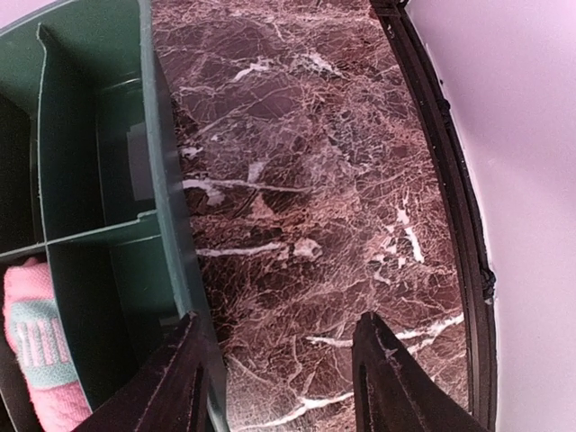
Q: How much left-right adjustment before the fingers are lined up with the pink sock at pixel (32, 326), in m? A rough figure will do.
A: 0.12 m left
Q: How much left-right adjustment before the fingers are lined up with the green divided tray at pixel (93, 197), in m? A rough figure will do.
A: 0.11 m left
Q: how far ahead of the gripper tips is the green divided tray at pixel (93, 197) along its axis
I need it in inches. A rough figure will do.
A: ~3 in
